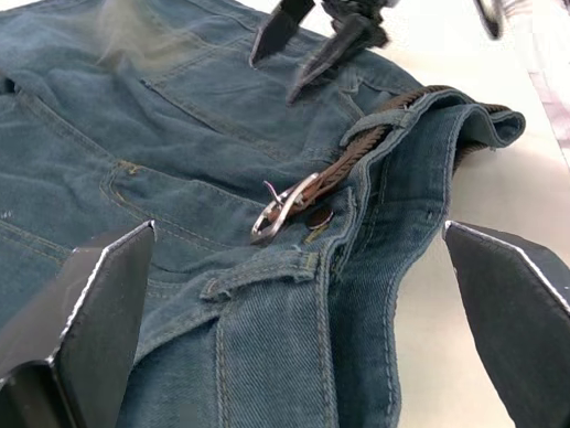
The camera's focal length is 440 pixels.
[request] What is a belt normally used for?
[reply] Holding up trousers.
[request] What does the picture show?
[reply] A robot gripper is positioned over blue denim clothing with a brown braided belt on a pale surface, with another dark gripper at the top.
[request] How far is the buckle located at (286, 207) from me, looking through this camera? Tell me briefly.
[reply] Around 23.1 cm.
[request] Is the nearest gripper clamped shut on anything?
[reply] No, its jaws are open.
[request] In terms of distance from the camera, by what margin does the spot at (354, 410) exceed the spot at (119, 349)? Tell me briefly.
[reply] That's about 9.2 cm.
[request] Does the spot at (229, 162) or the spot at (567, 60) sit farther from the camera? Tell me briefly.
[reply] Looks like the spot at (567, 60).
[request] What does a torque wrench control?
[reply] How tightly a fastener is turned.
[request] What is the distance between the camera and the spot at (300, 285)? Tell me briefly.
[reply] 16.0 cm, roughly.
